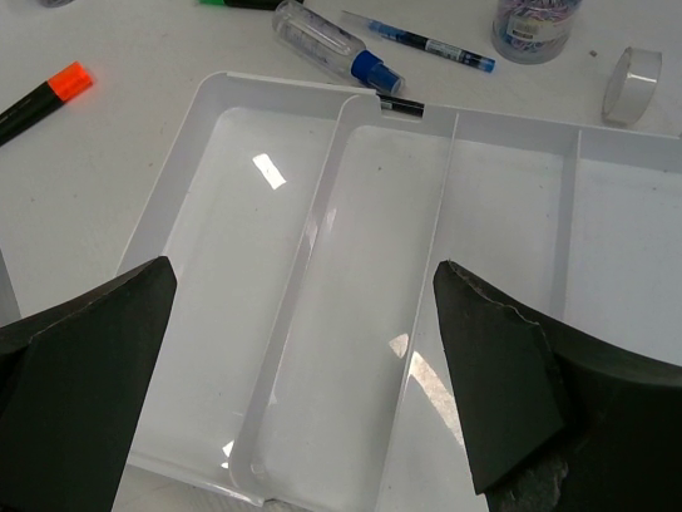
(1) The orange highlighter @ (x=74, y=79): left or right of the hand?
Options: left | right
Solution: left
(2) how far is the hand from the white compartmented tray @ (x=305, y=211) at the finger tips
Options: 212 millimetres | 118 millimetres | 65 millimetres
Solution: 212 millimetres
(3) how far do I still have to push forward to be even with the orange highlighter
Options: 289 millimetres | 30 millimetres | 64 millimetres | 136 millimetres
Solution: 289 millimetres
